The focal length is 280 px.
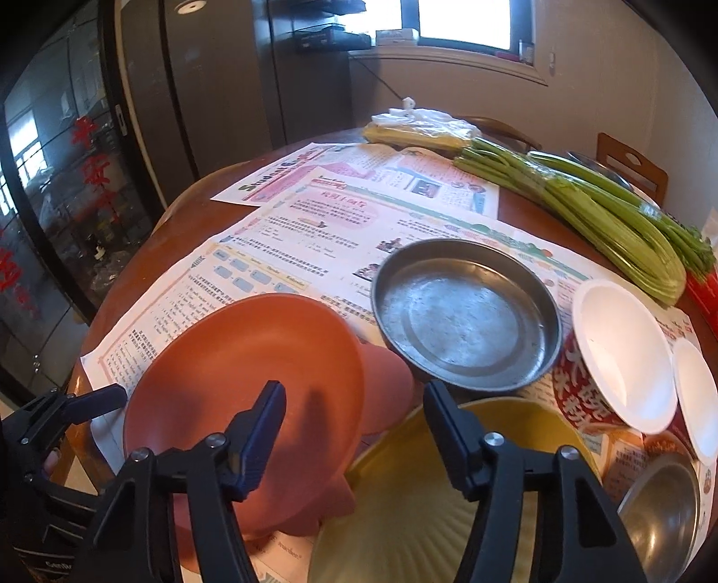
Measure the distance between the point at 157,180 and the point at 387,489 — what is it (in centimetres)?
167.3

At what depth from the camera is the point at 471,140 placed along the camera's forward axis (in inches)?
14.06

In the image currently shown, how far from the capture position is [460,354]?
16.6 centimetres

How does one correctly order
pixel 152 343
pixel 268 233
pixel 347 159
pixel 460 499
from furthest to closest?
pixel 347 159 → pixel 268 233 → pixel 152 343 → pixel 460 499

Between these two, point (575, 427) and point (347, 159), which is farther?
point (347, 159)

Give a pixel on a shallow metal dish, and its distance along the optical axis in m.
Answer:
(467, 314), 0.187 m

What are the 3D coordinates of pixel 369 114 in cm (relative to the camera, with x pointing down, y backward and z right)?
(-99.2, -110.4, 6.8)

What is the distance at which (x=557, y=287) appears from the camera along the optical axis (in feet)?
0.65

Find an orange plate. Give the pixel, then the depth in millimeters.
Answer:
(242, 386), 152 millimeters

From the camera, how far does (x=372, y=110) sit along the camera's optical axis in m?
1.09

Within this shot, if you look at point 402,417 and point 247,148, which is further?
point 247,148

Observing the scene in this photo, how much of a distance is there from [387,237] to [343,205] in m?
0.08

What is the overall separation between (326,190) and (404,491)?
31.7cm

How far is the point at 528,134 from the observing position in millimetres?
868

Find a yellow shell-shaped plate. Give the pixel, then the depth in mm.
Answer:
(431, 516), 104 mm

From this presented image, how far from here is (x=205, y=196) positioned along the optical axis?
14.12 inches

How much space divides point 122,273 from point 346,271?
290 mm

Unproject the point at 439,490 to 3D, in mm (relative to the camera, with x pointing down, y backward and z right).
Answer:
(88, -112, 42)

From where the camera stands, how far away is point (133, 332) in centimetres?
18.8

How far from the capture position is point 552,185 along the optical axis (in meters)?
0.26

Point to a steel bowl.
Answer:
[664,502]

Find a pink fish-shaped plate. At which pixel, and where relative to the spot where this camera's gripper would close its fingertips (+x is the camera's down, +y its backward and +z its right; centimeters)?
(386, 390), offset (0.0, 0.4, 1.3)
